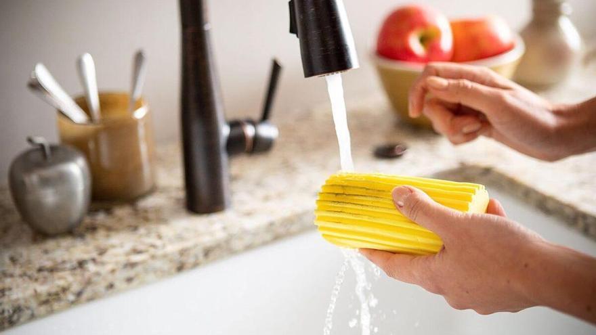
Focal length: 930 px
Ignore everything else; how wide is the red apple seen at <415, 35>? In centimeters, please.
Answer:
I'd put it at 8.1 centimeters.
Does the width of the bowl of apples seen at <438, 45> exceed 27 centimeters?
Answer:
no
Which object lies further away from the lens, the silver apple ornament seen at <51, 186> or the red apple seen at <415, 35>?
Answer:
The red apple sits farther back.
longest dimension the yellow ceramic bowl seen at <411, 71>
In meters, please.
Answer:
Probably 0.156 meters.
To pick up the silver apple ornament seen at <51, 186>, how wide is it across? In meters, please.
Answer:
It measures about 0.088 meters.
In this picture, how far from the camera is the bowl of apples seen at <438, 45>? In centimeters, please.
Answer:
Looks like 101.5 centimeters.
